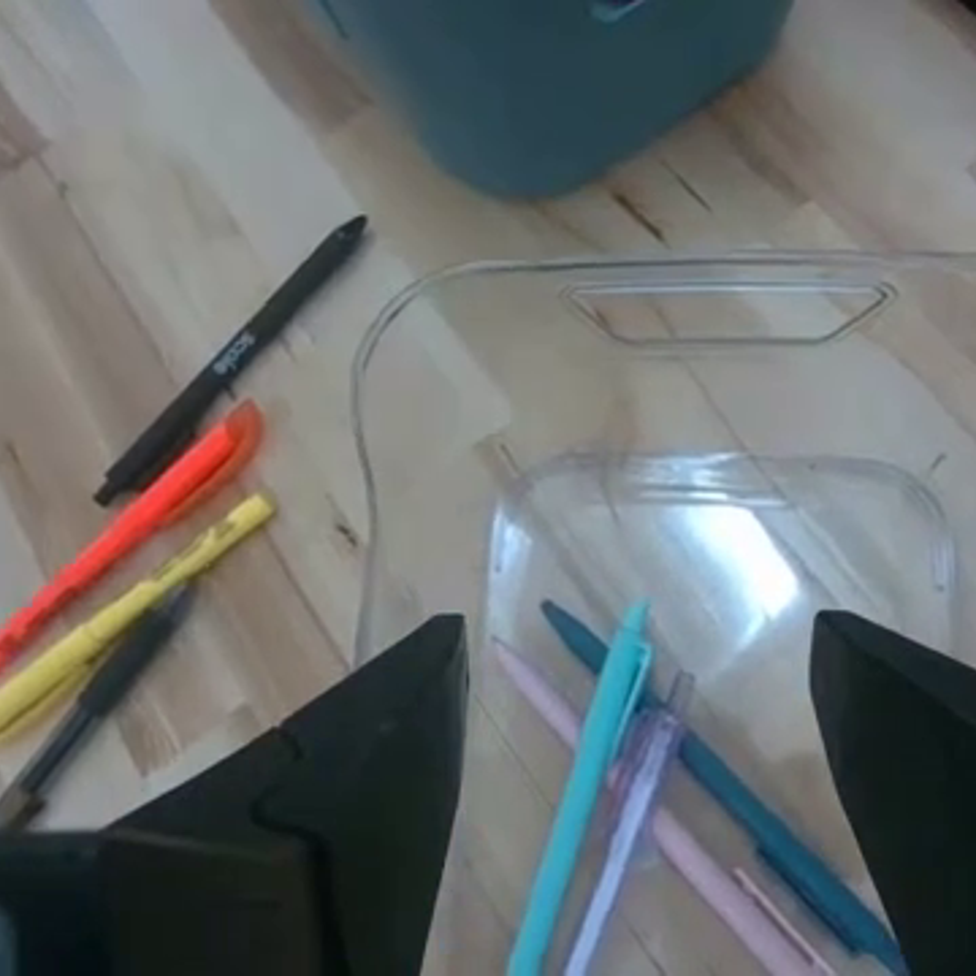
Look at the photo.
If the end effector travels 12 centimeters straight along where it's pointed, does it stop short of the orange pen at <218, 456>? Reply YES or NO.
YES
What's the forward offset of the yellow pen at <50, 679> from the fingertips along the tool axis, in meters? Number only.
0.16
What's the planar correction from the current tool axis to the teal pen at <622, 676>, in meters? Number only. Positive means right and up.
(0.01, -0.08)
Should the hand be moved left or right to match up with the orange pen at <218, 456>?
left
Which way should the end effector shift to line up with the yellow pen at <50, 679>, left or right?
left
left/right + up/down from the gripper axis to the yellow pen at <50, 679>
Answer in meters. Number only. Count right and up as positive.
(-0.18, -0.11)
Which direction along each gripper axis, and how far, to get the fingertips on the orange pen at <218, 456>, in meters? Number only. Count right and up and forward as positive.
(-0.13, -0.04, 0.21)
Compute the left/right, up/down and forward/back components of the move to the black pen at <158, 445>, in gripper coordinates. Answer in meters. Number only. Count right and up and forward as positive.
(-0.16, -0.04, 0.21)
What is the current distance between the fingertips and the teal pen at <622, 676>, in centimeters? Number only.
15
